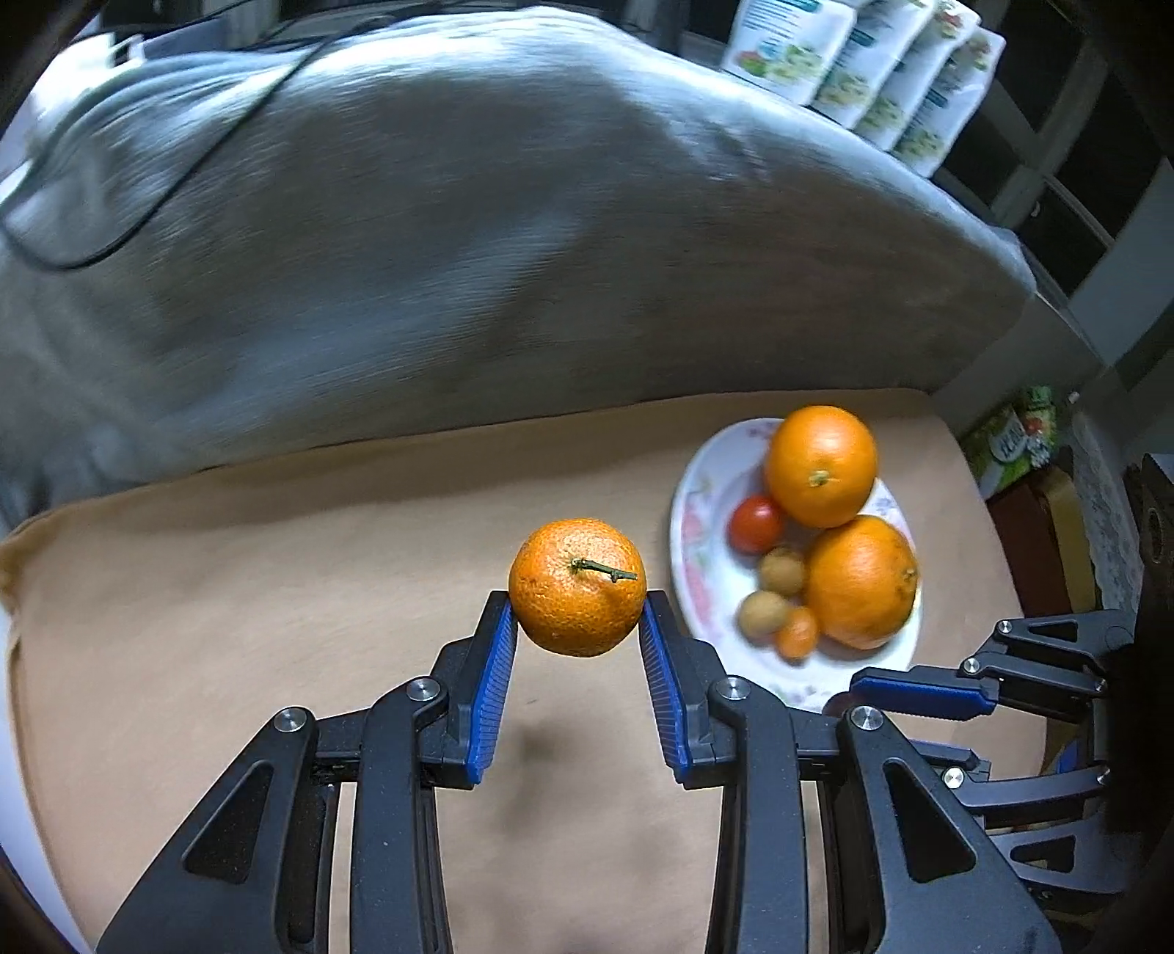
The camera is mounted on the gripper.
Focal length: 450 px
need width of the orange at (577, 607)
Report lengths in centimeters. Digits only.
3.4
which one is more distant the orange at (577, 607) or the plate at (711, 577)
plate
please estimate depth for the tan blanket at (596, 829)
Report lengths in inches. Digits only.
6.6
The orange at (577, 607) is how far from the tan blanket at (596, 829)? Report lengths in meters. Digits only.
0.149
